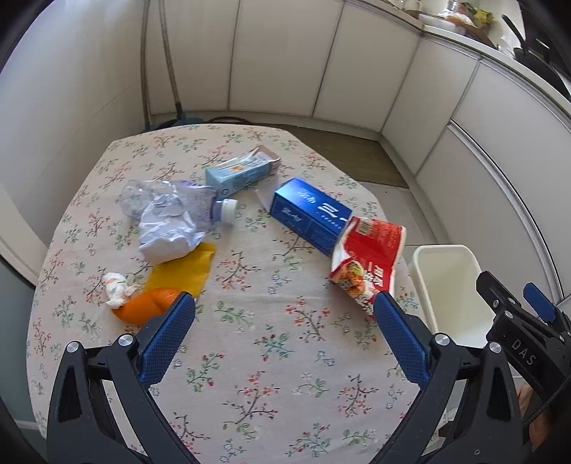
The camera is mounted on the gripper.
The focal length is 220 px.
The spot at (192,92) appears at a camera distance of 768 millimetres.
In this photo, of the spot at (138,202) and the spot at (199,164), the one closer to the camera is the spot at (138,202).
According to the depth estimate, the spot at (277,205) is 308 millimetres from the camera.
